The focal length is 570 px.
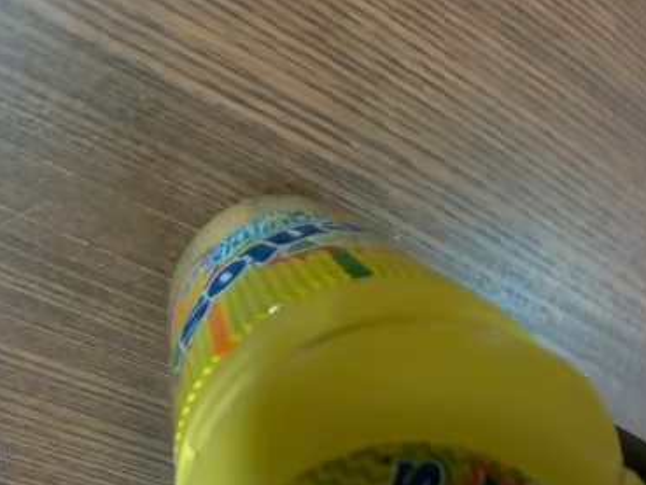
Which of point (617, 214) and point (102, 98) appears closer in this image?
point (102, 98)

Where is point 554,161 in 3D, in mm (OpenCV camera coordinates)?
(67, -24, 171)

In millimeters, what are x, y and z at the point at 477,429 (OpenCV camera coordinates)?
(16, 20, 62)

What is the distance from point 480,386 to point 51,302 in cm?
11.6

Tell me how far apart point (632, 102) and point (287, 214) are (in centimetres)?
11.4

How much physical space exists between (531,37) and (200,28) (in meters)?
0.090

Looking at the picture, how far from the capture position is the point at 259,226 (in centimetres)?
12.0

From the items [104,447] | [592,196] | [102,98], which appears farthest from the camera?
[592,196]

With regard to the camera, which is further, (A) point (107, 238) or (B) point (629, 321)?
(B) point (629, 321)

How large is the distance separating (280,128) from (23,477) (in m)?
0.119

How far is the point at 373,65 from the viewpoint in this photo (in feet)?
0.489

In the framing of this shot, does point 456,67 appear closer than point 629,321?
Yes

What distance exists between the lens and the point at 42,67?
5.00 inches

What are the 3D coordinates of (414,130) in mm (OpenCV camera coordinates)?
(24, -30, 157)

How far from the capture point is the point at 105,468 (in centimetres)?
15.6

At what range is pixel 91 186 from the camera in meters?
0.137

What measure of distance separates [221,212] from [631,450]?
102mm

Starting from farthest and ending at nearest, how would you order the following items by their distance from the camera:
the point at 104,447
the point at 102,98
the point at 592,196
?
the point at 592,196 > the point at 104,447 > the point at 102,98

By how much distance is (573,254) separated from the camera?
18.1cm

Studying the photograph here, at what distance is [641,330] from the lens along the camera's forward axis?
197 mm

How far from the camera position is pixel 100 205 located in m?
0.138

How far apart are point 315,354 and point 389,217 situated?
0.099 meters

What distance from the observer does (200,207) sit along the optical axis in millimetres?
145
